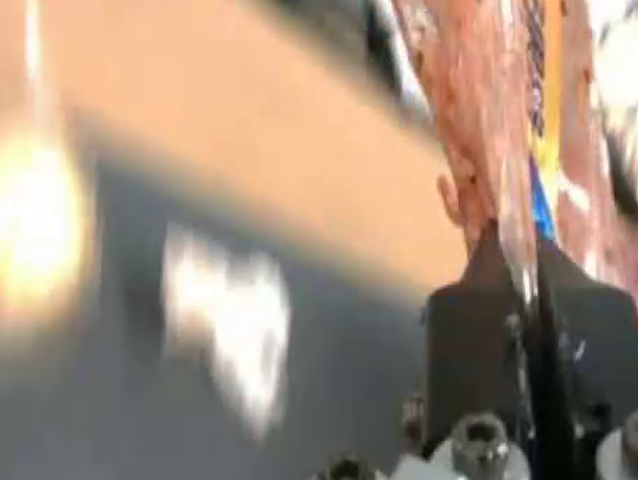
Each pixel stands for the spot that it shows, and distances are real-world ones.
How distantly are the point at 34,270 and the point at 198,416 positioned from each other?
4.42 inches

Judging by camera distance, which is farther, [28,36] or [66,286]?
[28,36]

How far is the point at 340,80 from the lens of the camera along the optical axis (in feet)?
2.496

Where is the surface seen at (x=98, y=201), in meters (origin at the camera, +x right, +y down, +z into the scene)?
(-0.120, -0.016, 0.412)

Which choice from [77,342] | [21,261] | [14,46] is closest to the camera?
[21,261]

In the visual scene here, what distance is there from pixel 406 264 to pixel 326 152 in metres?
0.109

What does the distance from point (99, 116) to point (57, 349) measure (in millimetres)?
142

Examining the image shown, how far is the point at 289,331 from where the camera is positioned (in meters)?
0.475

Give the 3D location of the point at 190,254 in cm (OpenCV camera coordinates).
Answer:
(-7.6, 0.7, 44.3)

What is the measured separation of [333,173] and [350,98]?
140mm

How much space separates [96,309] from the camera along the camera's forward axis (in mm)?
374

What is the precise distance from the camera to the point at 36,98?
42.0 centimetres

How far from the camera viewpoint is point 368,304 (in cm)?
56.8

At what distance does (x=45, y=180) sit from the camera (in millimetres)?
312

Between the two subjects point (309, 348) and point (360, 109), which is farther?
point (360, 109)

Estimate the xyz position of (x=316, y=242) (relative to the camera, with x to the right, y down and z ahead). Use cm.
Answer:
(0.1, 0.1, 55.6)

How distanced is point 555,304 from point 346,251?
0.470m

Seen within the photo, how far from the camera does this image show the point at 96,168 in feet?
1.395

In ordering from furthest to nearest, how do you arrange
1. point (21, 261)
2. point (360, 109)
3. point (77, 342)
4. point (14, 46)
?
1. point (360, 109)
2. point (14, 46)
3. point (77, 342)
4. point (21, 261)

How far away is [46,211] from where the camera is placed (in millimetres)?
312

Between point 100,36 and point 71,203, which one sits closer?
point 71,203

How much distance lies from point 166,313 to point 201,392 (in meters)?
0.040

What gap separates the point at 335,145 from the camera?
66.9cm
